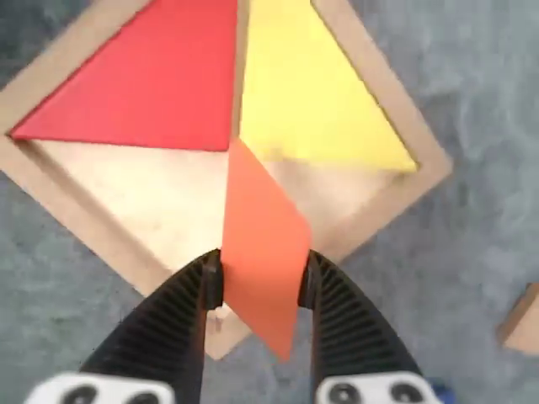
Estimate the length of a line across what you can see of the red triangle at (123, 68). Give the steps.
Physical size ~ 3.9 cm
Edges: (120, 145), (126, 24)
Size in pixels = sqrt((126 - 120)**2 + (145 - 24)**2) = 121 px
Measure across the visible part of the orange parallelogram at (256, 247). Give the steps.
Physical size ~ 2.7 cm
Edges: (223, 245), (308, 252)
Size in pixels = sqrt((308 - 223)**2 + (252 - 245)**2) = 85 px
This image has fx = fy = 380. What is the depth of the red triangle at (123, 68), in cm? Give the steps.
Depth = focal length * physical size / size in pixels = 380 * 3.9 / 121 = 12.2 cm
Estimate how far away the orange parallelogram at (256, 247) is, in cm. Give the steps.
Depth = focal length * physical size / size in pixels = 380 * 2.7 / 85 = 12.1 cm
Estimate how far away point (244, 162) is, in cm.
11.2
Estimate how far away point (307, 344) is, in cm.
17.5
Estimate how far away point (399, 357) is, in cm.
8.4
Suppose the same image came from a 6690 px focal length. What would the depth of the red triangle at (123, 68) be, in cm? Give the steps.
Depth = focal length * physical size / size in pixels = 6690 * 3.9 / 121 = 215.6 cm
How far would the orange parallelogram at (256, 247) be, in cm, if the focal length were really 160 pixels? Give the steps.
Depth = focal length * physical size / size in pixels = 160 * 2.7 / 85 = 5.1 cm
